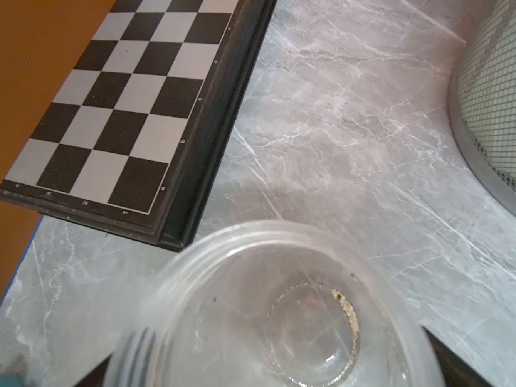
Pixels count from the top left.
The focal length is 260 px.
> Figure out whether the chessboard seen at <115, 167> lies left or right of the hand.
My answer: left.
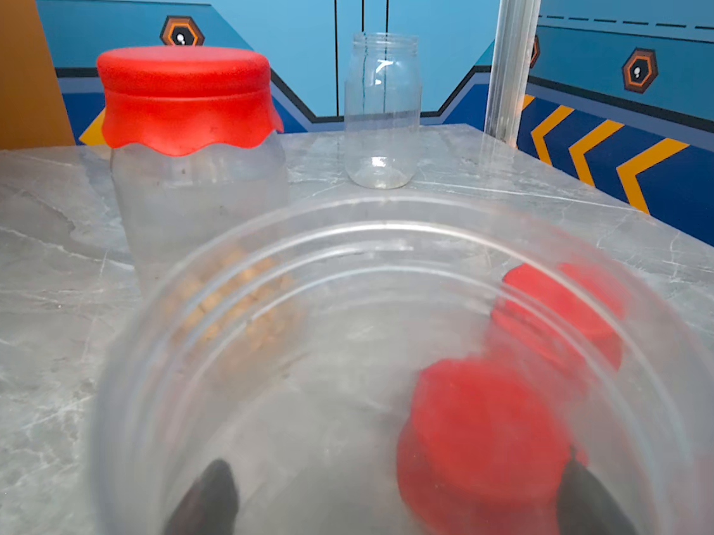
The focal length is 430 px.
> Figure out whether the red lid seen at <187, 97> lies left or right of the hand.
My answer: left.
